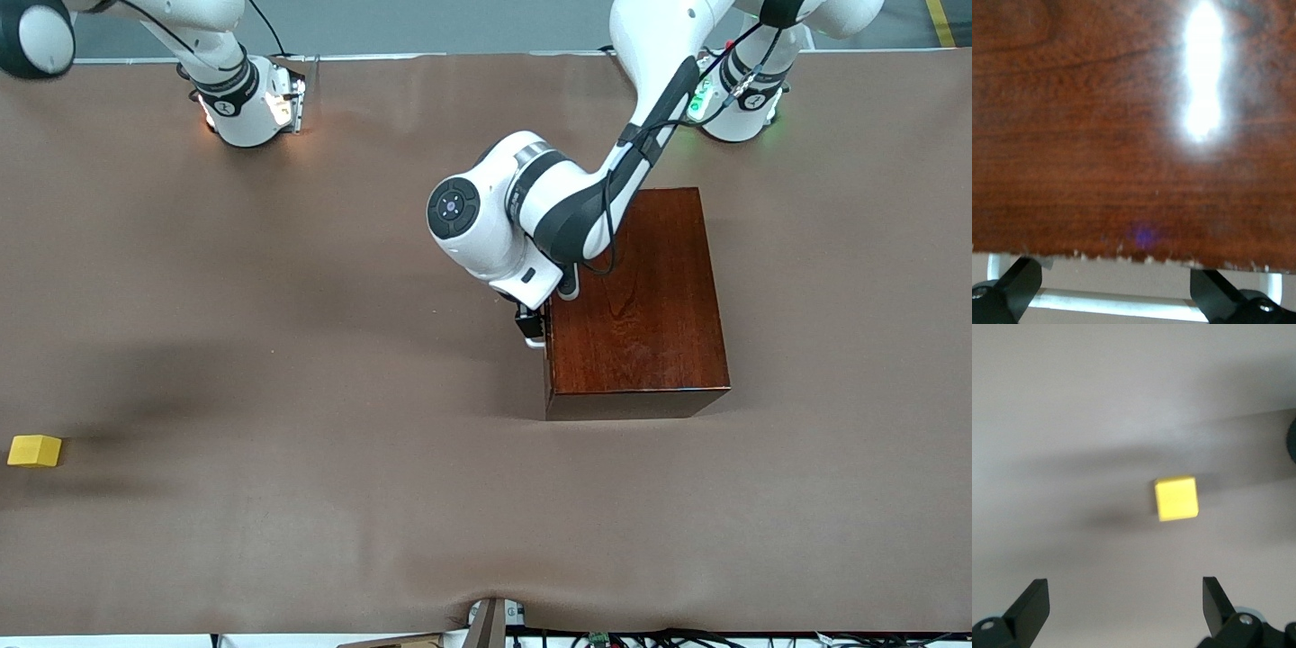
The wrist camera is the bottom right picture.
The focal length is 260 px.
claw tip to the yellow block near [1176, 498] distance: 20 cm
